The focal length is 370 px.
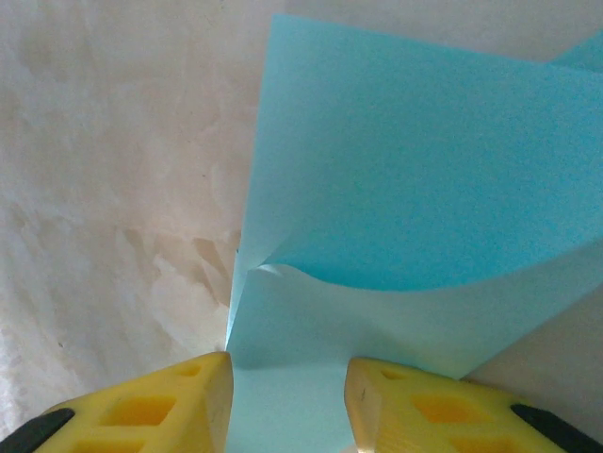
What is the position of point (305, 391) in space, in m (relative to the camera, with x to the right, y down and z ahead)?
(0.001, 0.043, 0.099)

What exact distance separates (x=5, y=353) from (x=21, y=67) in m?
0.217

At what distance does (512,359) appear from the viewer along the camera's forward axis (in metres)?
0.070

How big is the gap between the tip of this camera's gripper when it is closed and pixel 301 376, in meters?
0.006

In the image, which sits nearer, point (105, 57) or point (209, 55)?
point (209, 55)

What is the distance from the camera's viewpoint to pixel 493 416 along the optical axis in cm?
6.2

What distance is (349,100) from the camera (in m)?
0.073

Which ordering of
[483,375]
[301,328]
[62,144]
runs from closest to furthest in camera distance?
[483,375] < [301,328] < [62,144]

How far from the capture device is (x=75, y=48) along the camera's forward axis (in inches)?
4.65

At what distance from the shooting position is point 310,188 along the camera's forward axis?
0.083 meters

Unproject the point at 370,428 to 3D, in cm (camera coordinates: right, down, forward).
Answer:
(1.4, 4.1, 7.6)

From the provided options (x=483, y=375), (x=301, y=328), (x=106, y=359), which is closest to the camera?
(x=483, y=375)

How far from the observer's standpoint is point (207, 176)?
101 millimetres

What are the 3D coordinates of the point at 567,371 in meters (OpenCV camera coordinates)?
(0.047, 0.025, 0.065)

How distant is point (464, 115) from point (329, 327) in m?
0.055

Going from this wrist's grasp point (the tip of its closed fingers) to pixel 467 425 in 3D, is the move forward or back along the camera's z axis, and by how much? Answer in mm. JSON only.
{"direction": "back", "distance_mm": 34}

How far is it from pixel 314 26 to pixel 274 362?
8.3cm

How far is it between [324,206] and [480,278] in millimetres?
34

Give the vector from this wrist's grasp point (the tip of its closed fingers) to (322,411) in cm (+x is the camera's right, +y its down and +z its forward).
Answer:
(0.5, 1.3, 0.6)

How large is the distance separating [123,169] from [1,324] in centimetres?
20.6

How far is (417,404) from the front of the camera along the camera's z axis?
0.066 meters

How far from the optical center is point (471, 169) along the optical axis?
6.4 centimetres

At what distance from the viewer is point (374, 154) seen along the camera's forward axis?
0.073 m

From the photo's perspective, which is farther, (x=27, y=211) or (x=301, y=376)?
(x=27, y=211)

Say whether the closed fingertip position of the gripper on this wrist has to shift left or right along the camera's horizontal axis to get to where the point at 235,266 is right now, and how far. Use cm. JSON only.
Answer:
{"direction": "left", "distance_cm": 1.9}

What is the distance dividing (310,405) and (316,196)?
58 mm

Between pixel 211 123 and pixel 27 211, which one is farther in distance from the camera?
pixel 27 211
